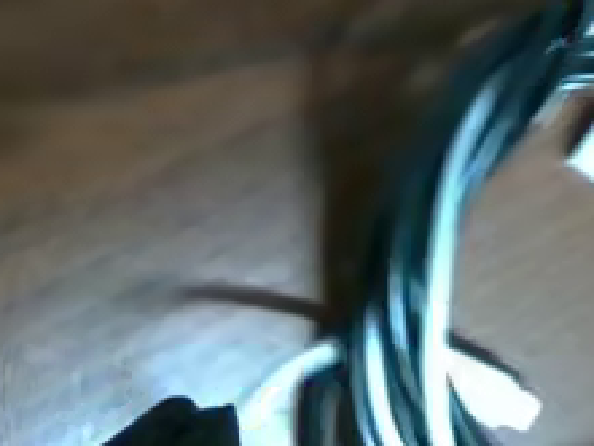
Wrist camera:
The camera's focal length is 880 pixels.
distance the surface at column 176, row 366 and the surface at column 522, row 9
Measure in mm. Reply in plain English. -> Somewhere around 88mm.
I want to know how far the surface at column 205, row 390 is from the camera. Measure in mm. Reply in plain English. -> Somewhere near 155mm.
How far off is the surface at column 579, row 90 from whoever took this picture? Measure in mm. Reply in plain English. -> It's roughly 162mm from the lens.
